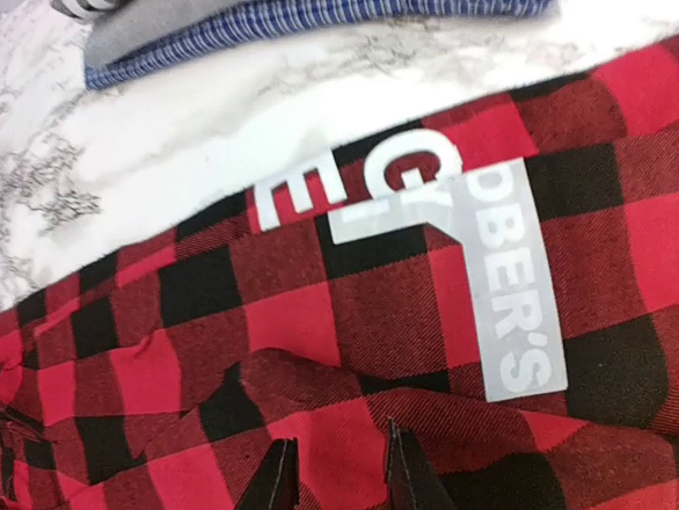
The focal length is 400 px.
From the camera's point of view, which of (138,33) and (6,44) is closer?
(138,33)

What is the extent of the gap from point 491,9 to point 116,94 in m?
0.228

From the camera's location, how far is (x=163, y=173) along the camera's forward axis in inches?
7.51

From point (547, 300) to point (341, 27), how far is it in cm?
15.5

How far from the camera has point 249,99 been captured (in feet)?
0.602

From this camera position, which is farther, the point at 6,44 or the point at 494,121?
the point at 6,44

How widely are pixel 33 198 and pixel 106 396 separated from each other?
0.571 feet

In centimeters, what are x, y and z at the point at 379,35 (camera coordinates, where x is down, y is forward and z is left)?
(-10.4, 16.9, -2.0)

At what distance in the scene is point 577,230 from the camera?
113 millimetres

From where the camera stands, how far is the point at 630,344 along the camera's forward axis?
102 millimetres

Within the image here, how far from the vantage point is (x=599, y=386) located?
10.2 centimetres

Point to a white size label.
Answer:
[510, 292]

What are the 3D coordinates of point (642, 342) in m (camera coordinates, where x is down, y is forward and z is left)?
(0.028, 0.101, -0.097)

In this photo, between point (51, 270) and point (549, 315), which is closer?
point (549, 315)

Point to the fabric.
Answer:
[314, 327]

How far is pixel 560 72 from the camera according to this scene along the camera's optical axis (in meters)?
0.141

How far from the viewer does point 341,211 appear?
14.3cm

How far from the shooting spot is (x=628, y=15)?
13.4cm

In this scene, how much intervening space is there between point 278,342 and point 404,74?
12.3 centimetres
